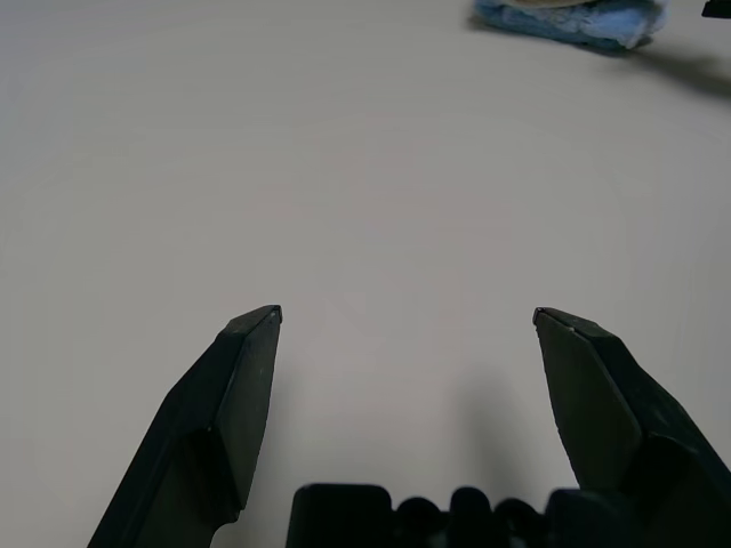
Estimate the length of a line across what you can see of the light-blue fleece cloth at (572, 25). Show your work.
True size ~ 16.1 cm
Edge pixels: (492, 25), (663, 25)
Size in pixels = 663 - 492 = 171 px
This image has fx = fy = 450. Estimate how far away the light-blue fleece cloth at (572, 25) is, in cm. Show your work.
Depth = focal length * true size / size in pixels = 450 * 16.1 / 171 = 42.4 cm
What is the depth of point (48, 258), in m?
0.218
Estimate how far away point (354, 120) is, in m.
0.328
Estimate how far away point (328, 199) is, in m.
0.258
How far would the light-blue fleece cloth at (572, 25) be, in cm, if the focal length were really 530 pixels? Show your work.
Depth = focal length * true size / size in pixels = 530 * 16.1 / 171 = 49.9 cm
